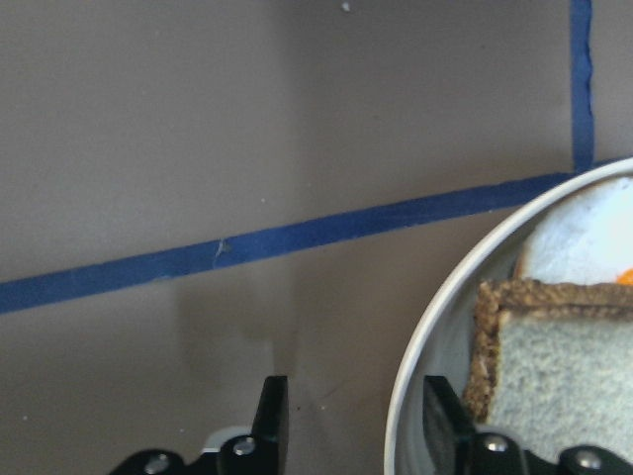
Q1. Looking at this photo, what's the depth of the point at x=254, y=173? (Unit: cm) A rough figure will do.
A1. 15 cm

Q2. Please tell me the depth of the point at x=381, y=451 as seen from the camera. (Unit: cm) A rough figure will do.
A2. 19 cm

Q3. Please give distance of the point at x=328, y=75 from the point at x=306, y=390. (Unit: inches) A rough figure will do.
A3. 4 in

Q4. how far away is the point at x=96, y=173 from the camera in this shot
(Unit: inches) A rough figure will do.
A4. 6 in

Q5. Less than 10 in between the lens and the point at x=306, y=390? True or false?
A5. true

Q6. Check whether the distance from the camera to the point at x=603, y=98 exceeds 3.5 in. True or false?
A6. true

